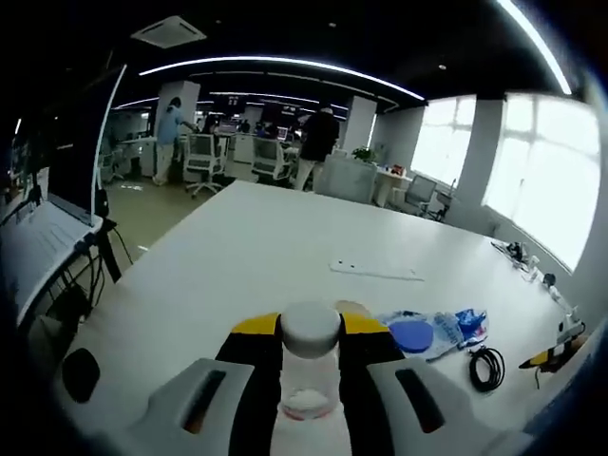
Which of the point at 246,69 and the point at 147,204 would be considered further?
the point at 246,69

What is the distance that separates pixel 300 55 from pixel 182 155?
2.977 metres

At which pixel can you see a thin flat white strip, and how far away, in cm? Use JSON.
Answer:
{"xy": [376, 272], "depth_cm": 49.7}

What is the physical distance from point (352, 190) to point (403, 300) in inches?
51.82

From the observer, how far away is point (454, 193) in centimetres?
258.2

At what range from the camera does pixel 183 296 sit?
0.975ft

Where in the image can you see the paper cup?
(353, 308)

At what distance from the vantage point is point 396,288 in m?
0.446

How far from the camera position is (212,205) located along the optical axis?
2.166 feet

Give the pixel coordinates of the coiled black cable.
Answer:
(484, 367)

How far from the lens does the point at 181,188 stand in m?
2.798

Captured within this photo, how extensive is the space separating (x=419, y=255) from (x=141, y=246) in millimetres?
2144

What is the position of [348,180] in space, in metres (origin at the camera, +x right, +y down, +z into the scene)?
(0.310, -0.372, 1.618)

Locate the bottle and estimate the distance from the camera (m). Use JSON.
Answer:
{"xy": [310, 375], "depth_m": 0.227}

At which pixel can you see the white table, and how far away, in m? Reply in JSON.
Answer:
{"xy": [247, 256], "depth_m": 0.451}

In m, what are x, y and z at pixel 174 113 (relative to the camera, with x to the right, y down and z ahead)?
(-2.180, -1.794, 2.275)

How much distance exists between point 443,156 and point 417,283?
3.595 metres

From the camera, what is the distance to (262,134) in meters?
2.479

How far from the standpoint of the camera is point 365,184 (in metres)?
1.602

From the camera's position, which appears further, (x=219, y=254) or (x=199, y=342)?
(x=219, y=254)

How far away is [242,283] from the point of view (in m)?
0.372

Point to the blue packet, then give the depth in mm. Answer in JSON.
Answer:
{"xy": [432, 332], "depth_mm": 301}

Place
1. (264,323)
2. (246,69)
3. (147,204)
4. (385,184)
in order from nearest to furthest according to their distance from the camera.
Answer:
1. (264,323)
2. (147,204)
3. (385,184)
4. (246,69)
